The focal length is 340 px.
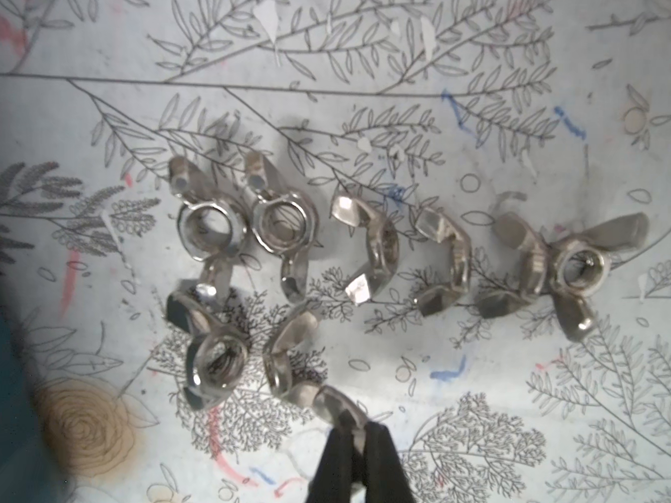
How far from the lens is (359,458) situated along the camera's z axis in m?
0.09

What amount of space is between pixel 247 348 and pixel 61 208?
0.226 ft

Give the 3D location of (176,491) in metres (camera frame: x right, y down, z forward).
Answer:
(-0.060, 0.086, 0.134)

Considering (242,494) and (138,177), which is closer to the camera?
(138,177)

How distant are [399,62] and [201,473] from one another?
0.497 feet

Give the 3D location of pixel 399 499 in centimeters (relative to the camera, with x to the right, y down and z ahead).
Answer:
(1.3, 4.6, 6.6)

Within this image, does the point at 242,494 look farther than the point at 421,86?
Yes

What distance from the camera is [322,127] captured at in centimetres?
10.2

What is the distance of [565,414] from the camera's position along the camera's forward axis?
12.7cm

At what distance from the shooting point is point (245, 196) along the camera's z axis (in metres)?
0.11

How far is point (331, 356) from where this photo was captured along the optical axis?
120 millimetres

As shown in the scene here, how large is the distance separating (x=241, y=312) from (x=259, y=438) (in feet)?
0.15

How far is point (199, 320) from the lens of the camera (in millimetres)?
106

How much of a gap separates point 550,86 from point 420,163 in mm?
45

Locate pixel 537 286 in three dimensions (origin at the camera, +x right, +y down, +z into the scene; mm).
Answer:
(62, 10, 99)

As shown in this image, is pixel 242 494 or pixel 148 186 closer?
pixel 148 186

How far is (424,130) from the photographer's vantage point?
0.10m

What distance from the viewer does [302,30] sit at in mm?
97

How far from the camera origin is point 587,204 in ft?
0.35

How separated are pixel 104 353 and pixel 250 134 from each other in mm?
85

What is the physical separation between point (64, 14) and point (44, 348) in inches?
3.77
